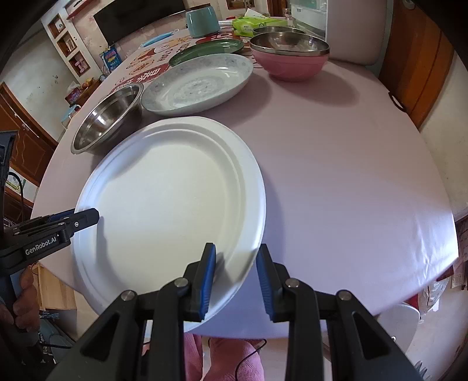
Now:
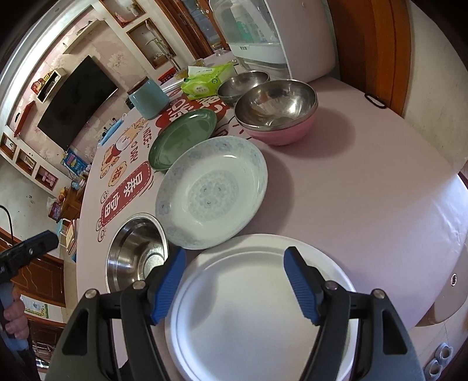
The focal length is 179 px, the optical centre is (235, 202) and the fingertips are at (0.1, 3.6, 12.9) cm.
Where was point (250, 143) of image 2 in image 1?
[251, 64]
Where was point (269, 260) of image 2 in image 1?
[205, 147]
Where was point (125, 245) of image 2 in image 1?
[112, 106]
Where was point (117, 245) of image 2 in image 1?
[106, 103]
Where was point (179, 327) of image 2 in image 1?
[101, 175]
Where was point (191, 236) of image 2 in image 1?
[160, 108]
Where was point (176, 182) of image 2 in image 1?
[178, 75]
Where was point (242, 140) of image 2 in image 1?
[246, 60]
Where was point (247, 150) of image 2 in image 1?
[245, 68]
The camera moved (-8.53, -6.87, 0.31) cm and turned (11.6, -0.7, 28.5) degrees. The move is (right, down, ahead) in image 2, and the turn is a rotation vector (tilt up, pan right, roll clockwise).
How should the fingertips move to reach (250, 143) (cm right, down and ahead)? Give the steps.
Same point in image 1: (251, 64)
Lens distortion: too large to triangulate
Depth by eye ~ 23.8 cm
Right of the camera ~ 2.1 cm
Down from the camera ~ -8.1 cm
Offset = (right, down, depth) - fingertips = (2.1, -8.1, 23.8) - (0.1, 3.6, 12.9) = (2.0, -11.7, 10.9) cm
Between the fingers? no
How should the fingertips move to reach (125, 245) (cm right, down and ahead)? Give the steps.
Same point in image 1: (112, 106)
Lens distortion: too large to triangulate
Depth by eye ~ 25.0 cm
Right of the camera ~ -18.0 cm
Down from the camera ~ 7.1 cm
Offset = (right, down, depth) - fingertips = (-18.0, 7.1, 25.0) - (0.1, 3.6, 12.9) = (-18.1, 3.5, 12.1) cm
Between the fingers? no
